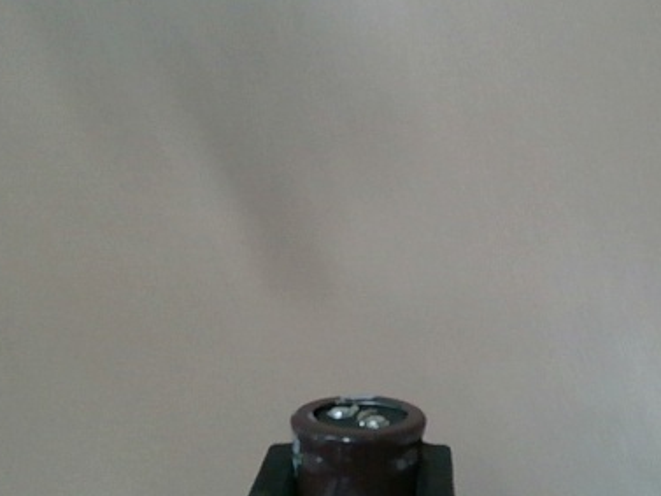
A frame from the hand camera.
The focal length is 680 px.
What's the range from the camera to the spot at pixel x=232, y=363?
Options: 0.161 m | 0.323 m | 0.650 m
0.323 m
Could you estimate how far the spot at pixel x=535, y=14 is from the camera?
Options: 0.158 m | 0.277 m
0.277 m
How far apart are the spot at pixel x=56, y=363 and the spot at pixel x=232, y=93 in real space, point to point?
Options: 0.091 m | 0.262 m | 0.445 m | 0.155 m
0.155 m
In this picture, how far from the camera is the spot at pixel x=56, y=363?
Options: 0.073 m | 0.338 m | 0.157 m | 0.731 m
0.338 m
